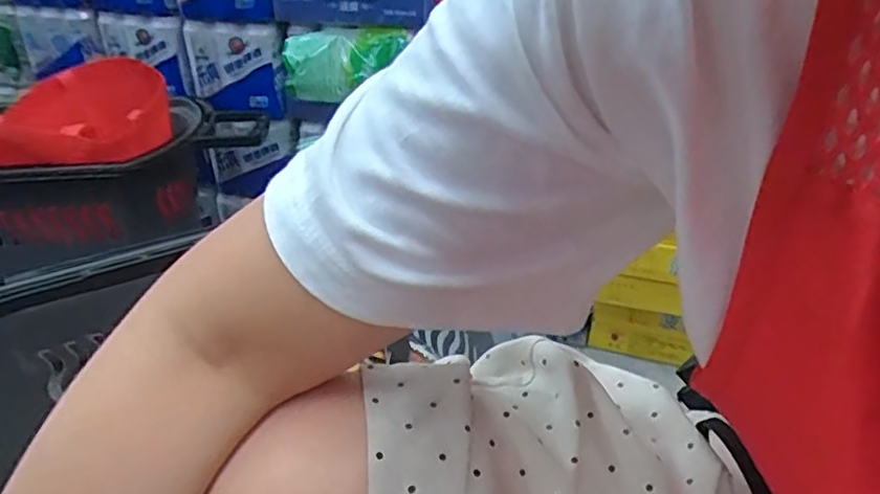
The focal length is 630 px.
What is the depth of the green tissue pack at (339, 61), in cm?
101.1
